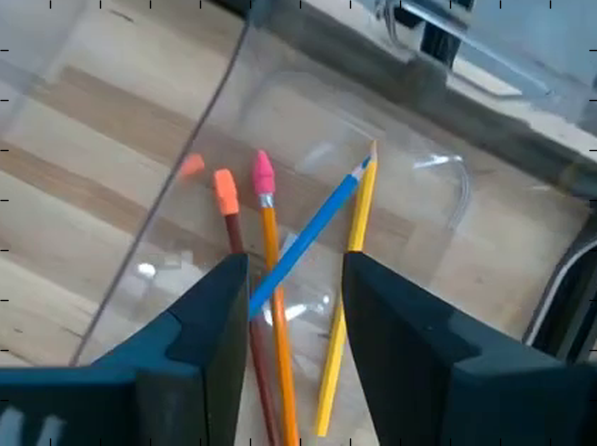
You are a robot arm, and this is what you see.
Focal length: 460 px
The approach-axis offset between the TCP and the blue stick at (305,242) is 14.5 cm.
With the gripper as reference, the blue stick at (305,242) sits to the right.
